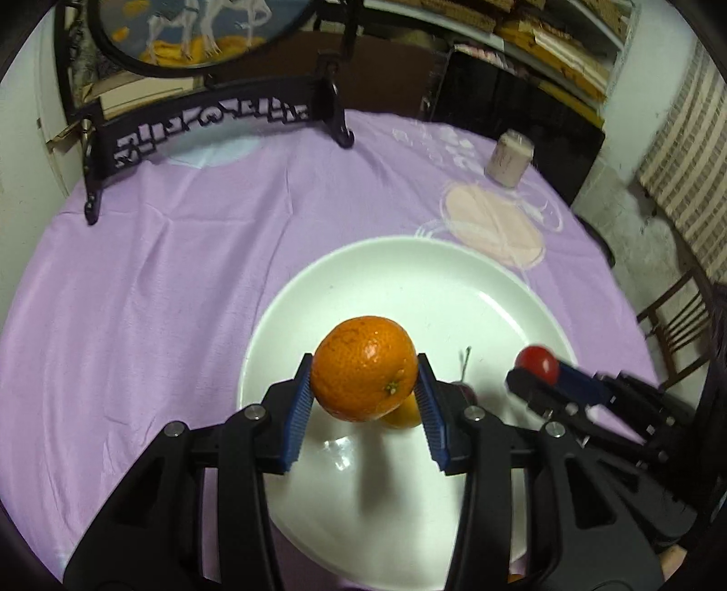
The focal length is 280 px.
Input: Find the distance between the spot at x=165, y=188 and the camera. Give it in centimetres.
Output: That's 25.6cm.
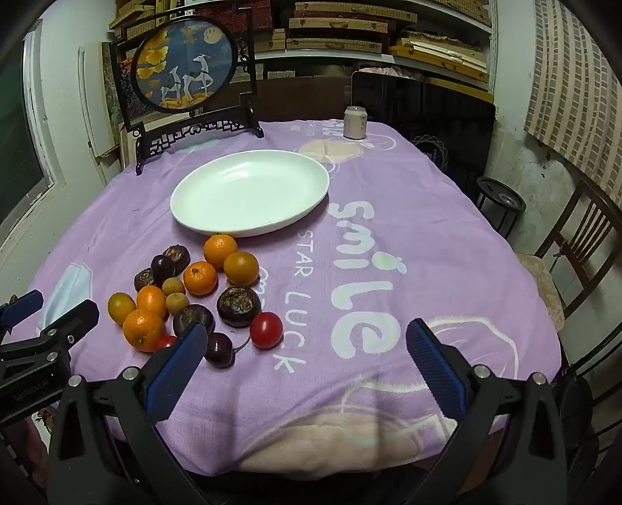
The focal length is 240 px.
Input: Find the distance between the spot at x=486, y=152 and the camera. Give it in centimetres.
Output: That's 115.8cm.
